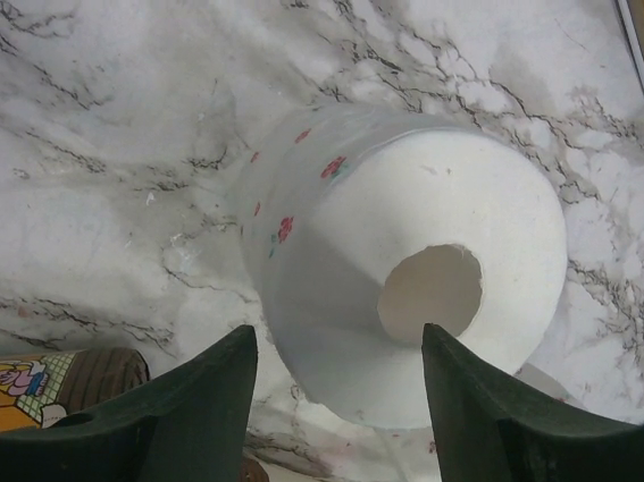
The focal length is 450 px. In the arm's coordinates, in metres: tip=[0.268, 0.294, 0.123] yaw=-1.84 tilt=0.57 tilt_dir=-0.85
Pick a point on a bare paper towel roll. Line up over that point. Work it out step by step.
Bare paper towel roll: at (391, 221)
Going straight down, the gripper lands at: (339, 333)
Gap right in the picture: about 0.014 m
Gap up in the picture: about 0.039 m
Picture right, in the arm's axes = (cos(yaw), sin(yaw)) = (cos(-1.84), sin(-1.84)) = (-0.266, -0.964)
Picture up, in the arm's axes = (-sin(yaw), cos(yaw)) = (0.964, -0.266)
Move = gap right * picture right + gap up * picture up = 0.014 * (-0.266, -0.964) + 0.039 * (0.964, -0.266) = (0.034, -0.024) m
Target = tip + move = (0.268, 0.294) + (0.034, -0.024) = (0.302, 0.270) m
Length of the move = sqrt(0.034^2 + (-0.024)^2) = 0.042 m
Already lined up (within 0.02 m)? 0.042 >= 0.02, so no
